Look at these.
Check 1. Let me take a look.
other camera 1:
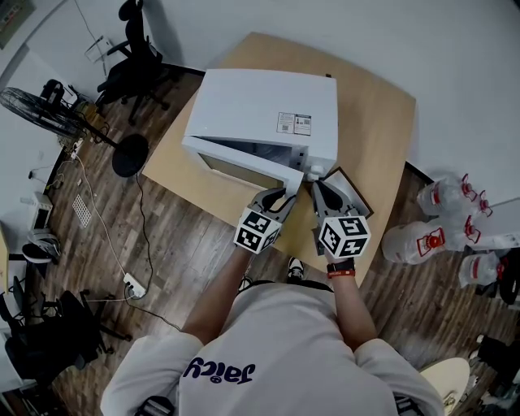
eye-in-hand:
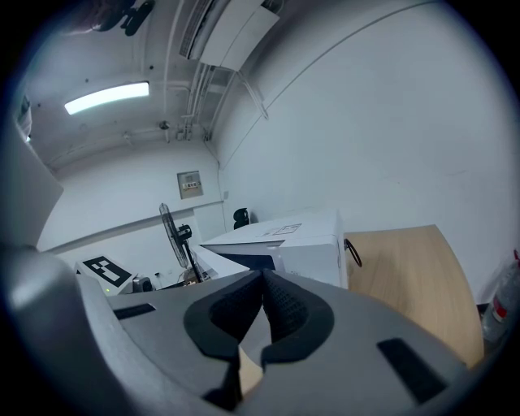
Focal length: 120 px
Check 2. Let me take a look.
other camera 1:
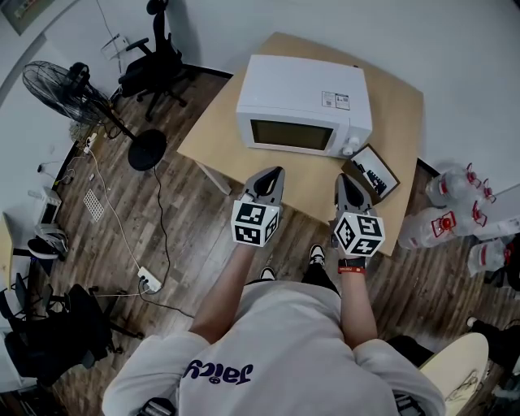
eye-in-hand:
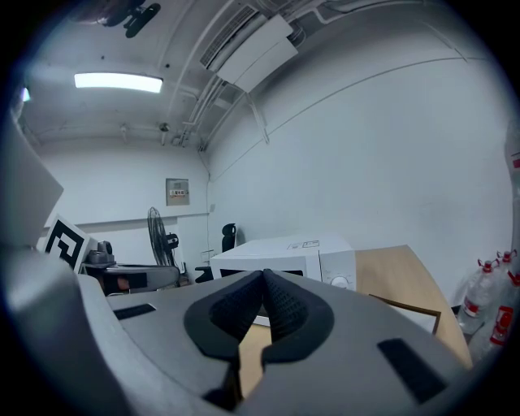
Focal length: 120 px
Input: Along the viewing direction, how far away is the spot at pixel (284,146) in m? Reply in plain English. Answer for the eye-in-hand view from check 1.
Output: Seen from the camera, the spot at pixel (284,146) lies at a depth of 1.22 m.
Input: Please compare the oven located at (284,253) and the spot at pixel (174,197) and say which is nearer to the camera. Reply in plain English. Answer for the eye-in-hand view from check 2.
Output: In the comparison between the oven located at (284,253) and the spot at pixel (174,197), the closer to the camera is the oven located at (284,253).
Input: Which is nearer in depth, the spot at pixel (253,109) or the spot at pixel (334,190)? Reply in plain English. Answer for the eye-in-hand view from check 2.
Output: Looking at the spot at pixel (253,109) and the spot at pixel (334,190), what sits nearer the lens is the spot at pixel (334,190).
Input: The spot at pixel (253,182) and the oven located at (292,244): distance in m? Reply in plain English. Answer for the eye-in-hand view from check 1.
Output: A straight line from the spot at pixel (253,182) to the oven located at (292,244) would be 1.68 m long.
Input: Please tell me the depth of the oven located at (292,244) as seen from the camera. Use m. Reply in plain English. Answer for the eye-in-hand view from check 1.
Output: The oven located at (292,244) is at a depth of 0.19 m.
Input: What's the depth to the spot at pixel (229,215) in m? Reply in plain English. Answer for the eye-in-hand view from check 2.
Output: The depth at the spot at pixel (229,215) is 2.23 m.
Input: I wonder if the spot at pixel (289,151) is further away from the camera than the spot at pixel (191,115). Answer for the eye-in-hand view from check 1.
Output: Nope
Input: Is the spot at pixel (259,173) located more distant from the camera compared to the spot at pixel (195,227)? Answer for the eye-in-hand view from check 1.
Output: Nope
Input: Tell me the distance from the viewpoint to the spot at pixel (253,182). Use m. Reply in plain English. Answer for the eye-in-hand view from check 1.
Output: Seen from the camera, the spot at pixel (253,182) lies at a depth of 1.80 m.
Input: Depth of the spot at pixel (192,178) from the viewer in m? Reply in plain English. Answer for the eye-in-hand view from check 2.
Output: The spot at pixel (192,178) lies at roughly 2.59 m from the camera.
